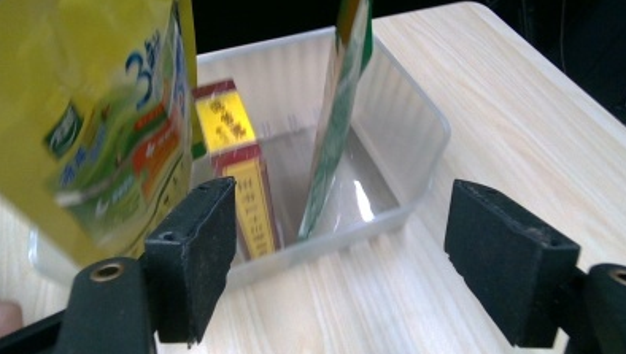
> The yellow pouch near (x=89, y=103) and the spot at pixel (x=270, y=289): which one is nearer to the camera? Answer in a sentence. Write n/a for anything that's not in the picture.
The yellow pouch near (x=89, y=103) is closer to the camera.
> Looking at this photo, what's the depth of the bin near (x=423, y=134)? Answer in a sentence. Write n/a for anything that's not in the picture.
The camera is 23.8cm from the bin near (x=423, y=134).
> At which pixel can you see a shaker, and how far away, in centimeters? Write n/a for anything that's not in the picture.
n/a
